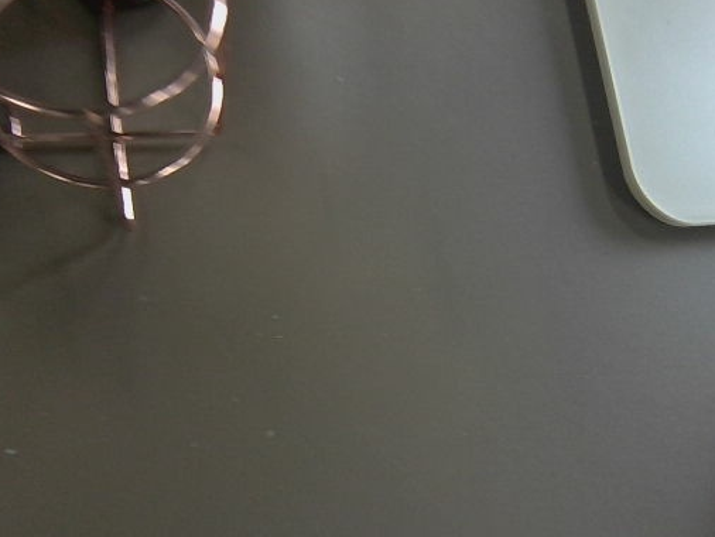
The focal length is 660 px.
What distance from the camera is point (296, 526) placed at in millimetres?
290

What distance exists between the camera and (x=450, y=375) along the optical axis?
32.4 centimetres

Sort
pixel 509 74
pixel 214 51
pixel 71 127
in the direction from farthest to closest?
pixel 509 74 → pixel 214 51 → pixel 71 127

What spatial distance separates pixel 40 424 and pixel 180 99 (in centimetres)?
16.0

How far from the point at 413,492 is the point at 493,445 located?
0.155 ft

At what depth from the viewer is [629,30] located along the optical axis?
0.40m

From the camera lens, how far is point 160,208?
0.997 ft

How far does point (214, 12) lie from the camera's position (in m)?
0.33

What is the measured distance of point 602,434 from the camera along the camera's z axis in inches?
13.34

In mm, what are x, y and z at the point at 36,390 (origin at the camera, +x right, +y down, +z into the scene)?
(-134, 51, 274)

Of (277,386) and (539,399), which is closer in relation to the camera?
(277,386)

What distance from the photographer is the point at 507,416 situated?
1.074ft

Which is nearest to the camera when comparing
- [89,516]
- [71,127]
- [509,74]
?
[89,516]

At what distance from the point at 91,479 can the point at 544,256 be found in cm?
24.5

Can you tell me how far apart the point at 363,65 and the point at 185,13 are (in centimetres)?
9.2

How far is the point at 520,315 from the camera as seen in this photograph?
13.43 inches

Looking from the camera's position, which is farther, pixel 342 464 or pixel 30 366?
pixel 342 464

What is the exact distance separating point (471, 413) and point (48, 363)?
19.4cm

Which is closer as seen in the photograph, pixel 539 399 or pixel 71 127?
pixel 71 127

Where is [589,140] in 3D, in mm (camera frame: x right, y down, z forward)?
(133, -73, 376)

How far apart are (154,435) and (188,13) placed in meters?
0.20

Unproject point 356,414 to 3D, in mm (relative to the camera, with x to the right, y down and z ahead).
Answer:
(0, 69, 308)

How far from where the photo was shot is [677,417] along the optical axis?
1.156ft
